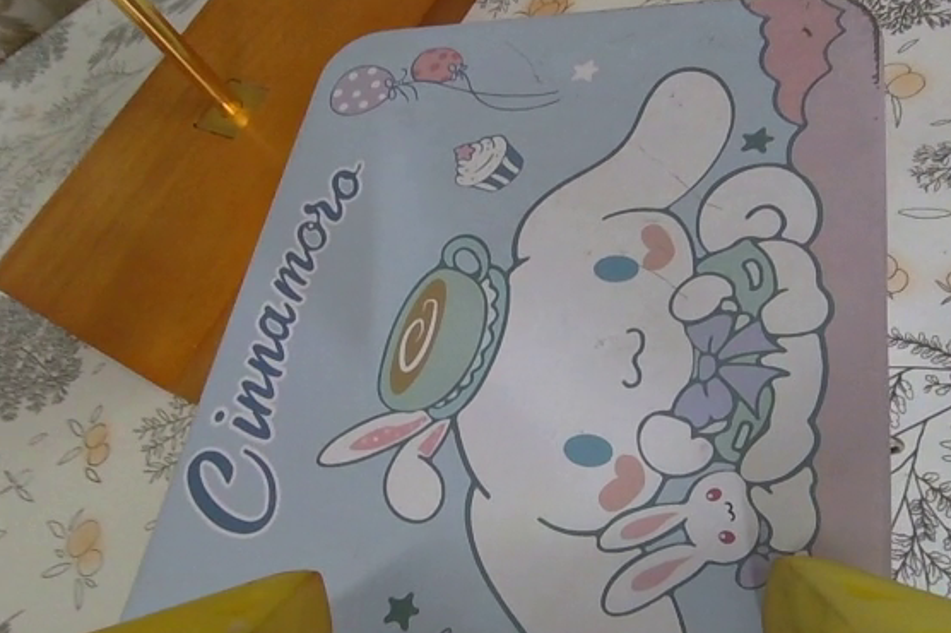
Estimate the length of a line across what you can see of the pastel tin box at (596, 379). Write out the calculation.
Physical span ≈ 12.7 cm
Edge pixels: (211, 379), (883, 379)
Apparent span = 883 − 211 = 672 px
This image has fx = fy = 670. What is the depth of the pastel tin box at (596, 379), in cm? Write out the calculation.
Distance = focal length × physical span ÷ apparent span = 670 × 12.7 ÷ 672 = 12.7 cm
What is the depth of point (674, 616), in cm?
9.8
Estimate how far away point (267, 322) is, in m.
0.141
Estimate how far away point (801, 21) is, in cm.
13.3
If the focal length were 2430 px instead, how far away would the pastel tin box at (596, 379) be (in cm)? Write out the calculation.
Distance = focal length × physical span ÷ apparent span = 2430 × 12.7 ÷ 672 = 45.9 cm
